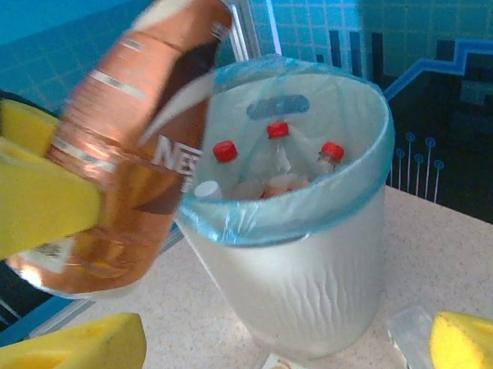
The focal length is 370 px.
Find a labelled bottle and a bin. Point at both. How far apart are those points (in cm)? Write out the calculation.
Labelled bottle: pixel (128, 134), depth ≈ 13.9 cm
Bin: pixel (294, 261), depth ≈ 34.2 cm
Difference across the image ≈ 11.1 cm
Depth difference = 34.2 - 13.9 = 20.3 cm
Straight-line distance = √(difference across the image² + depth difference²) = √(11.1² + 20.3²) = 23.1 cm
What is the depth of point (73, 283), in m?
0.141
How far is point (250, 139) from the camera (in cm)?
52.0
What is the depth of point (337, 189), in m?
0.300
